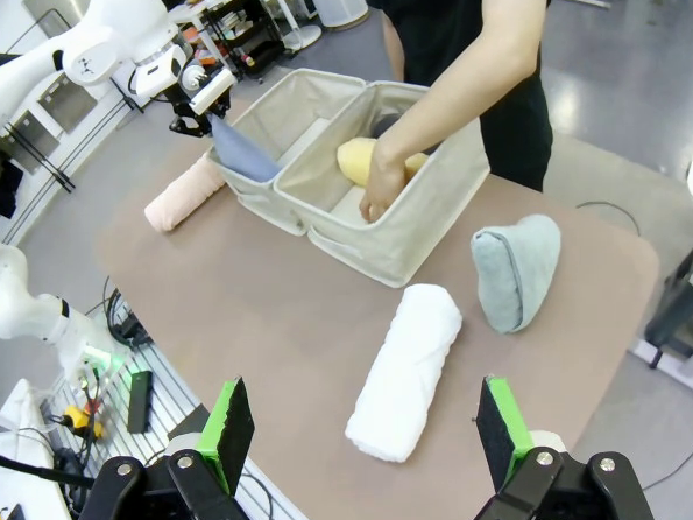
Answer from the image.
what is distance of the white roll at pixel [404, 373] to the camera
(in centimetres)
47.8 centimetres
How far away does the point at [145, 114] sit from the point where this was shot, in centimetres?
358.6 centimetres
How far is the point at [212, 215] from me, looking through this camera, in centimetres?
89.3 centimetres
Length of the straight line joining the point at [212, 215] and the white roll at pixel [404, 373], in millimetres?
597 millimetres
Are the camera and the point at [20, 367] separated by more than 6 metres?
no
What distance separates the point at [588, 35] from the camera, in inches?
83.3 inches
